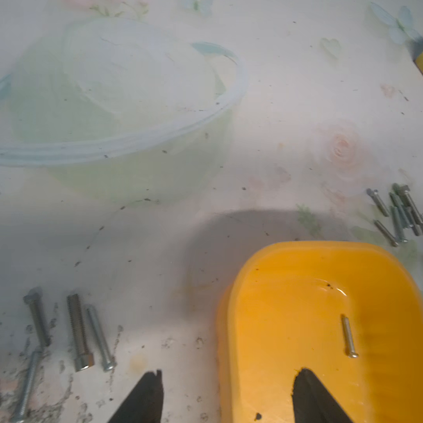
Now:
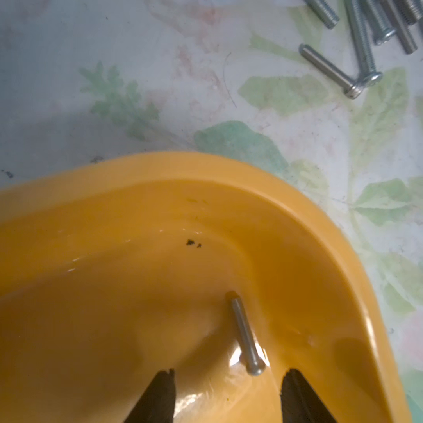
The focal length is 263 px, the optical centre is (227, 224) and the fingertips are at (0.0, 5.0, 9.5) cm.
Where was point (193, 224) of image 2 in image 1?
[332, 277]
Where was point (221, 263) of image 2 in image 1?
[339, 300]
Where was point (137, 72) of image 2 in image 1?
[315, 211]
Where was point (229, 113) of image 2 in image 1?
[346, 237]
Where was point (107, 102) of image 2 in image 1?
[303, 219]
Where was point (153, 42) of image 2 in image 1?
[321, 202]
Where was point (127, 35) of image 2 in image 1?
[313, 197]
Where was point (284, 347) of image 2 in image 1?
[365, 350]
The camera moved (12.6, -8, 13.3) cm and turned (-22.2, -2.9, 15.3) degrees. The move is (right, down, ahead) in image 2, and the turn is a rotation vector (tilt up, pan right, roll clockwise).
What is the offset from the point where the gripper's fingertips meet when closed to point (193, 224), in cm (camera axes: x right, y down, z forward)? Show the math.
Same point in image 1: (332, 277)
Lens distortion: small
With the camera's turn undone = (332, 277) rotated by (22.2, 2.9, -15.3) degrees = (347, 142)
Disparity in x = 347 - 193 = 154 px
Pixels from centre = 347 - 227 = 120 px
Depth = (focal length × move right - pixels from centre × move ahead) / disparity = (263 × 12.6 - 120 × 13.3) / 154 = (3313.8 - 1596) / 154 = 1717.8 / 154 = 11.2 cm
Right of the camera = (x - centre x) × depth / focal length = (193 - 227) × 11.2 / 263 = -1.4 cm
Down from the camera = (y - centre y) × depth / focal length = (224 - 224) × 11.2 / 263 = 0.0 cm
Offset = (right, down, depth) - fingertips = (-1.4, 0.0, 11.2) - (0.0, 5.0, 9.5) = (-1.4, -5.0, 1.7) cm
Would closing now pinch that exact spot? no
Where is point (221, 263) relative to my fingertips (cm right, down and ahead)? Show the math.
Same point in image 1: (339, 300)
Lens distortion: small
With the camera's turn undone = (339, 300) rotated by (22.2, 2.9, -15.3) degrees = (356, 163)
Disparity in x = 356 - 221 = 135 px
Pixels from centre = 356 - 227 = 129 px
Depth = (focal length × move right - pixels from centre × move ahead) / disparity = (263 × 12.6 - 129 × 13.3) / 135 = (3313.8 - 1715.7) / 135 = 1598.1 / 135 = 11.8 cm
Right of the camera ≈ -0.3 cm
Down from the camera ≈ 1.6 cm
Offset = (right, down, depth) - fingertips = (-0.3, 1.6, 11.8) - (0.0, 5.0, 9.5) = (-0.3, -3.4, 2.3) cm
Would closing now pinch that exact spot? no
